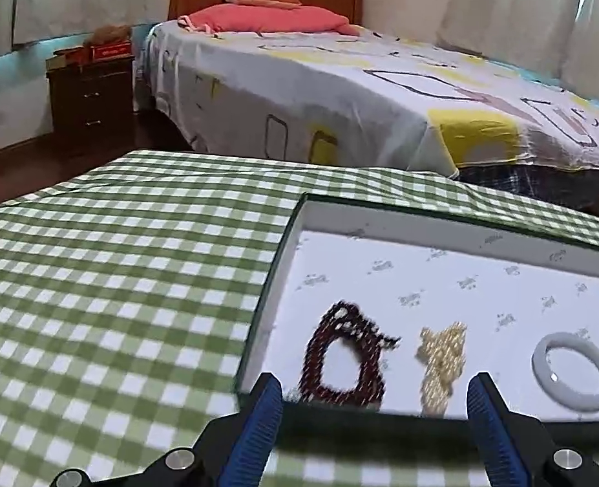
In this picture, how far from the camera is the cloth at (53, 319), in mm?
253 millimeters.
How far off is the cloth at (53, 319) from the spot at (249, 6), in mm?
2119 millimeters.
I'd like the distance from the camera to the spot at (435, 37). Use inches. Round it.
83 inches.
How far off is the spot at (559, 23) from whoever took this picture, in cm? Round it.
134 centimeters.
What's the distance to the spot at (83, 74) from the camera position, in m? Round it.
1.63 meters.
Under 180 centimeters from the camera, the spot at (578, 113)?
Yes.
